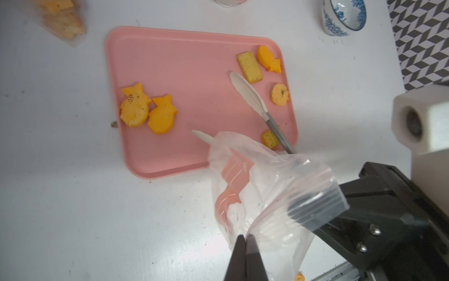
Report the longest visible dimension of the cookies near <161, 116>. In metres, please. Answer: 0.064
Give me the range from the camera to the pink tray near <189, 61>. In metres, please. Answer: 0.287
